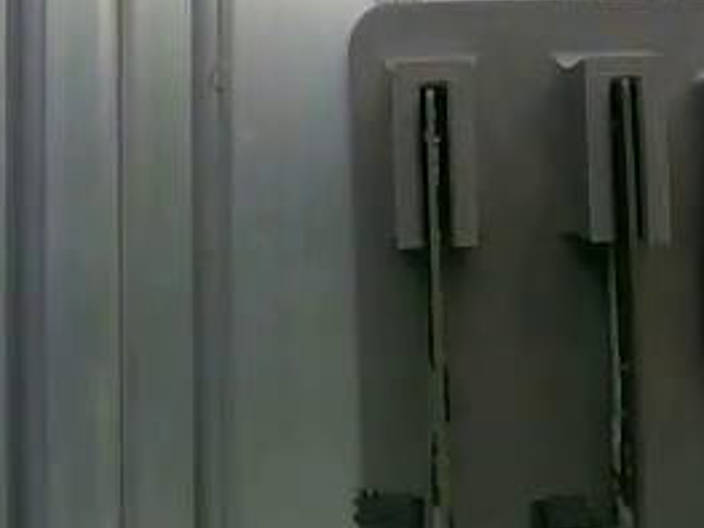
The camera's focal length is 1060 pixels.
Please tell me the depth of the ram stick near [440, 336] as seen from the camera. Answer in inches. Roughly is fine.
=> It's about 8 in away.
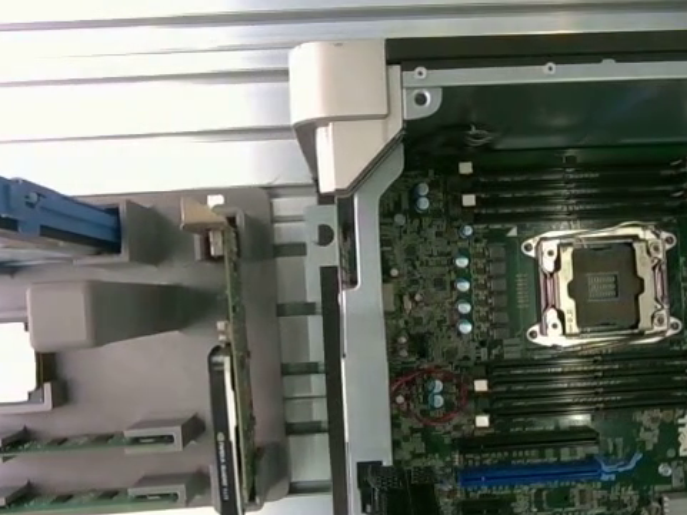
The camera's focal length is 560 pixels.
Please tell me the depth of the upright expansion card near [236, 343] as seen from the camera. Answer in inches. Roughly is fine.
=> It's about 12 in away.
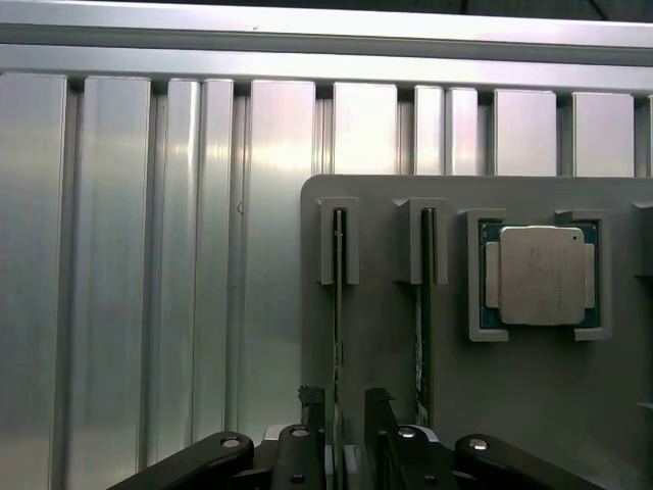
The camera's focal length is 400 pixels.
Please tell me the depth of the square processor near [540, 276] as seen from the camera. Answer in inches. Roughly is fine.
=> It's about 7 in away.
